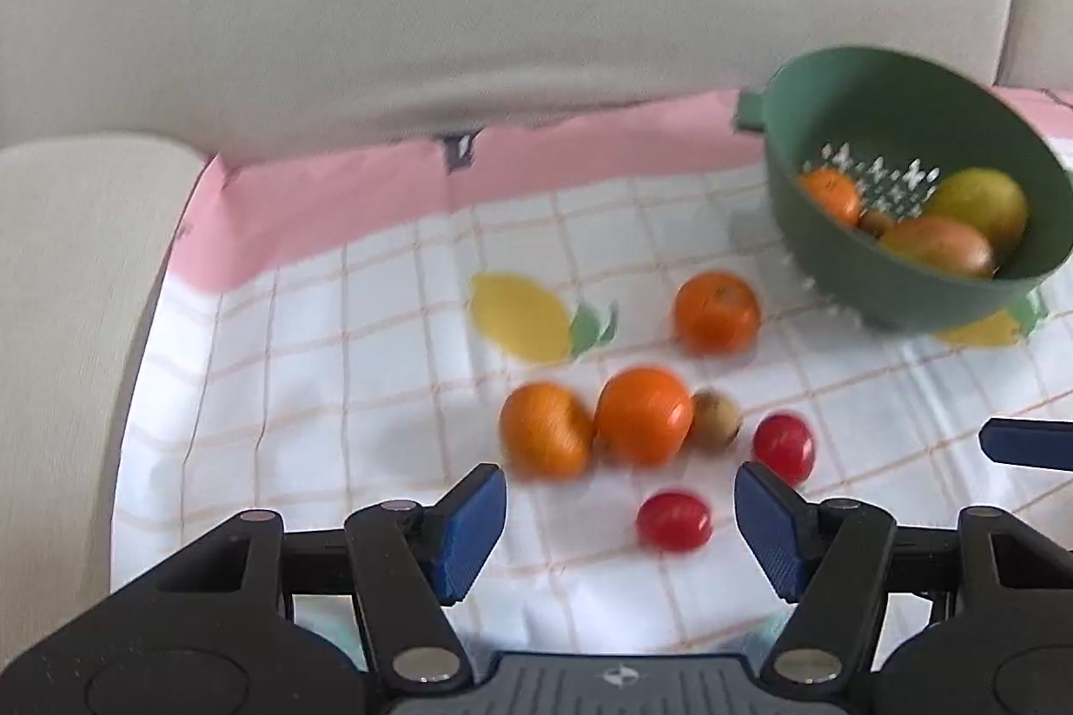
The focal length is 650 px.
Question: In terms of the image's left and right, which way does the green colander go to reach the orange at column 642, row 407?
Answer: Left

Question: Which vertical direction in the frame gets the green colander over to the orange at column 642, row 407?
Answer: Down

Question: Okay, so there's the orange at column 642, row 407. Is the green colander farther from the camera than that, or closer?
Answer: Farther

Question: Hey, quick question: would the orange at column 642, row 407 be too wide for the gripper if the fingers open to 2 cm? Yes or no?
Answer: Yes

